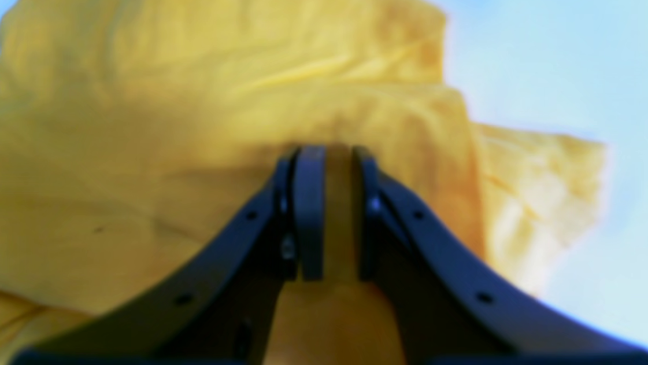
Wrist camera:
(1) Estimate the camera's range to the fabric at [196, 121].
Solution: 12cm or so.
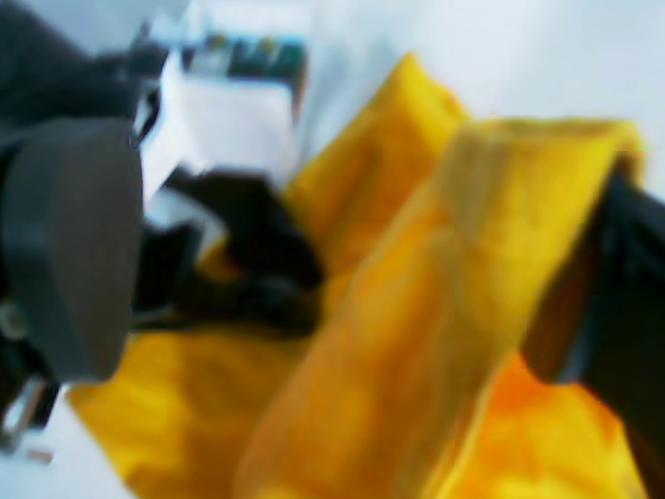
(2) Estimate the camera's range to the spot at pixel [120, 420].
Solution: 25cm or so.
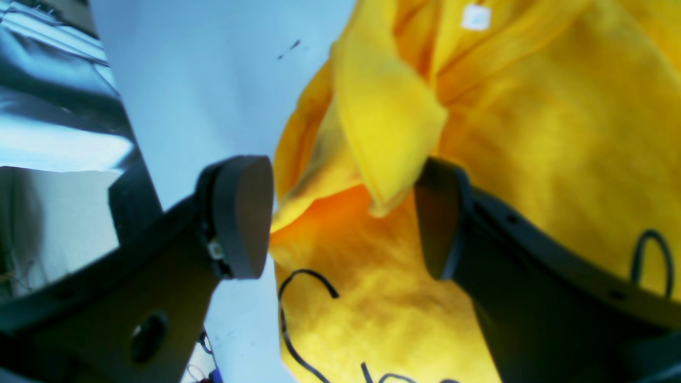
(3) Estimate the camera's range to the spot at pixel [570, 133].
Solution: 13cm or so.
